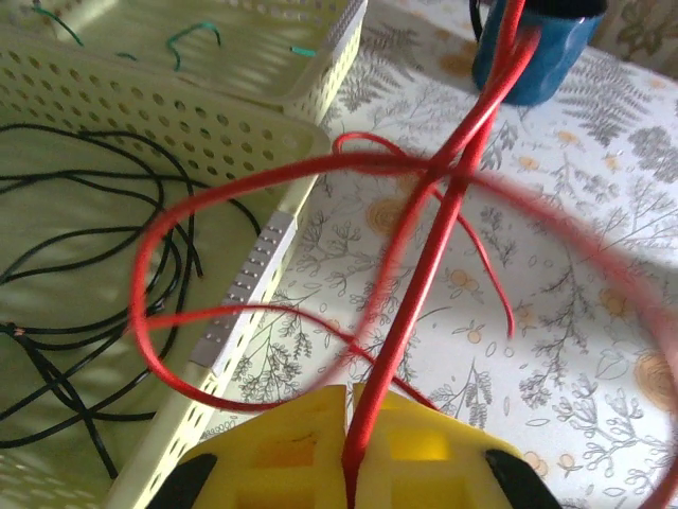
- farther item, the floral-patterned worktop at (x=573, y=207) vs the pale perforated plastic basket at (x=191, y=128): The floral-patterned worktop
- the pale perforated plastic basket at (x=191, y=128) / the floral-patterned worktop at (x=573, y=207) distance: 29.0 centimetres
- the spot at (x=96, y=163) camera range: 30.6 centimetres
- front-most of the spot at (x=621, y=401), the spot at (x=118, y=171): The spot at (x=621, y=401)
- more distant of the spot at (x=251, y=256) / the spot at (x=63, y=332): The spot at (x=63, y=332)
- distance from camera to the spot at (x=165, y=98): 24.9 centimetres
